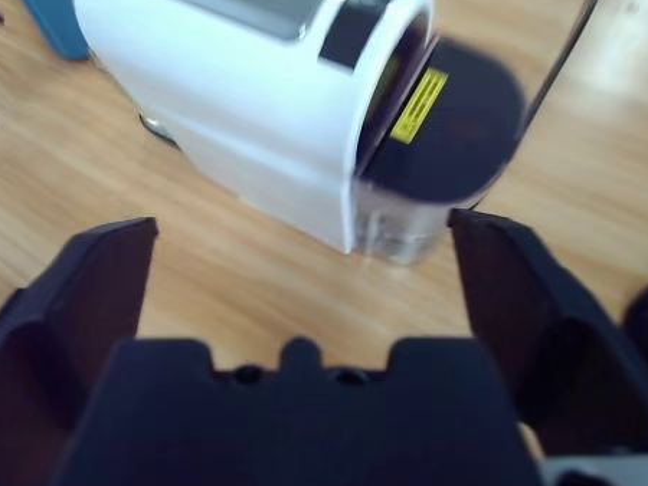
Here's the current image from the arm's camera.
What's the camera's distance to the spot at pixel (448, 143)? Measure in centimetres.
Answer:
23.9 centimetres
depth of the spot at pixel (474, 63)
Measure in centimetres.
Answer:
24.9 centimetres
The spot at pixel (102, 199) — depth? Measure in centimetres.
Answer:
43.4 centimetres
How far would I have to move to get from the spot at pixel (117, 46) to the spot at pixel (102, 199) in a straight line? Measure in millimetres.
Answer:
224 millimetres
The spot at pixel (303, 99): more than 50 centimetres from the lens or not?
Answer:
No
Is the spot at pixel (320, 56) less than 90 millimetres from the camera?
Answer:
No
